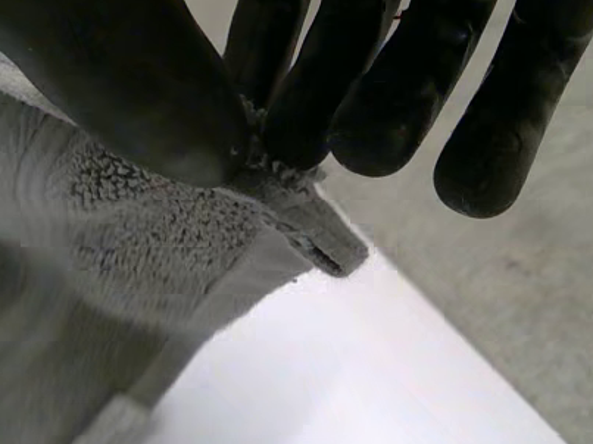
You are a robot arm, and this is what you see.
Of point x=267, y=443 and point x=212, y=31, the more remote from the camera is point x=212, y=31.
Point x=203, y=377 has a depth from the camera of 16.3 inches.
Point x=362, y=406 lies at a distance from point x=555, y=337 of about 11.4 inches.
Between point x=496, y=260 and point x=362, y=406, the one lying at greater depth is point x=496, y=260.
